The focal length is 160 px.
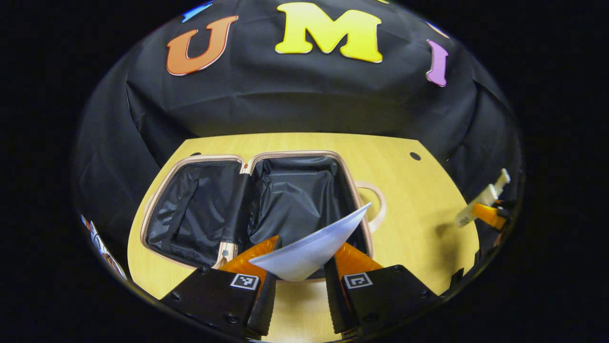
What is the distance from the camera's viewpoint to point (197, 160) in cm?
33.4

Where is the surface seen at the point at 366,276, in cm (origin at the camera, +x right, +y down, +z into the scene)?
(3.5, 6.5, 6.0)

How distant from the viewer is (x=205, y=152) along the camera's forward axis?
0.449 metres

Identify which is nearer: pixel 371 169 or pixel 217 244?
pixel 217 244

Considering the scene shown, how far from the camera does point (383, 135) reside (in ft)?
1.779

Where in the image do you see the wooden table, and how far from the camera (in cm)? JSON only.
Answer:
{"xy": [418, 214], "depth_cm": 30.5}

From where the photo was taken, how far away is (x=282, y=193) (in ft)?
1.088

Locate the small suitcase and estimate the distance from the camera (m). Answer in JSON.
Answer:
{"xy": [351, 186], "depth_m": 0.283}

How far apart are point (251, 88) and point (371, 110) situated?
397mm

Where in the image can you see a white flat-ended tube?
(313,245)

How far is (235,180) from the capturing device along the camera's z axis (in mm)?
306

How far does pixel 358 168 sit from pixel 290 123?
27.5cm

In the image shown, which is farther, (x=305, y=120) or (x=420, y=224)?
(x=305, y=120)

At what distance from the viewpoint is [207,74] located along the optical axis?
11.20 inches

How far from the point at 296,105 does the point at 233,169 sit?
0.284m

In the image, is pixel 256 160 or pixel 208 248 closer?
pixel 208 248

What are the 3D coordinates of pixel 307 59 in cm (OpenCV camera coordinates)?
(0.9, -35.0, 30.0)

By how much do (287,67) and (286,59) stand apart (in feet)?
0.103

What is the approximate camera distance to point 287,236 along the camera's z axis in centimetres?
25.7

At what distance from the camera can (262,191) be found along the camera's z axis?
1.094ft
